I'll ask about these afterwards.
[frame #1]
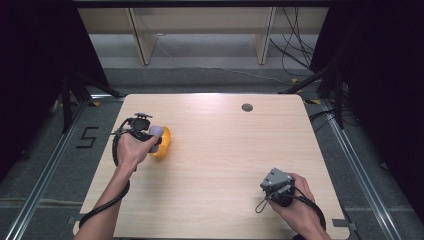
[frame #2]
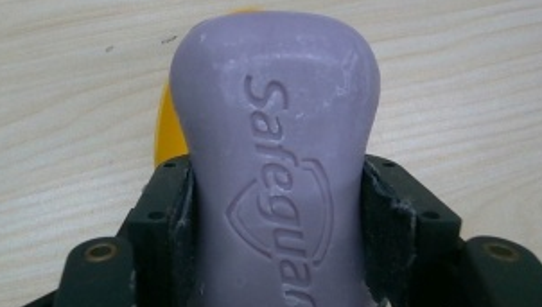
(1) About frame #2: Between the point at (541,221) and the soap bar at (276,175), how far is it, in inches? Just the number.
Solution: 7.3
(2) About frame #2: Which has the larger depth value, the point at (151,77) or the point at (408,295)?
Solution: point at (151,77)
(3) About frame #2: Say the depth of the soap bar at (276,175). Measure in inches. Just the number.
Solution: 3.2
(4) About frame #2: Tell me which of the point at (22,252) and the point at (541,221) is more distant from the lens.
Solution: point at (541,221)
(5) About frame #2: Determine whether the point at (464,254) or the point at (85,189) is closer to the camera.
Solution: point at (464,254)
